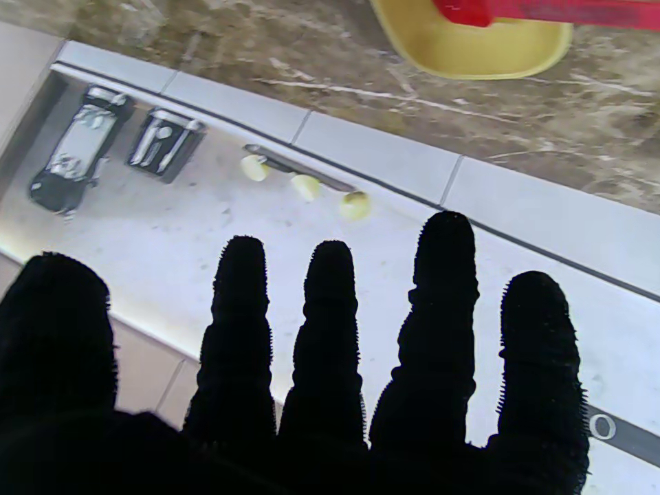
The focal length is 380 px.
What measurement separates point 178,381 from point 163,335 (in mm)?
68

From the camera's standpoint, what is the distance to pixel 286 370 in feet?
1.64

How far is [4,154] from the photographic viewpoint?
2.033 feet

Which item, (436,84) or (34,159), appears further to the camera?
(34,159)

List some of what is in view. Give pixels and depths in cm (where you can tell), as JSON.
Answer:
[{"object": "red scoop handle", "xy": [580, 10]}, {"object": "yellow bowl", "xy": [470, 48], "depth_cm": 23.2}]

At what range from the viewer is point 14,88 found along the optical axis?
0.65m

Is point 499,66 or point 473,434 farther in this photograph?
point 473,434

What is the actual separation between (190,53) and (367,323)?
39.7cm

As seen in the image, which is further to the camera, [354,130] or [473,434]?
[354,130]

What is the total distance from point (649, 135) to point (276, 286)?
0.41 metres

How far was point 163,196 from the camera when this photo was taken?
1.877 ft

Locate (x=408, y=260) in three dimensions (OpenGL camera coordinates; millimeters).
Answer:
(106, -19, -524)

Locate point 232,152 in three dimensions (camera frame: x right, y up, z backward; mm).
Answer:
(-153, 149, -579)

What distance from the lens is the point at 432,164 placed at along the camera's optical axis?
1.814 ft

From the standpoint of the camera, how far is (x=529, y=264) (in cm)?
51.5

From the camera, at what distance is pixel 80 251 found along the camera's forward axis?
1.848 feet

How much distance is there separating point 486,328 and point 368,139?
1.017 ft

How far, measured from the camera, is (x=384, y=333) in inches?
19.76
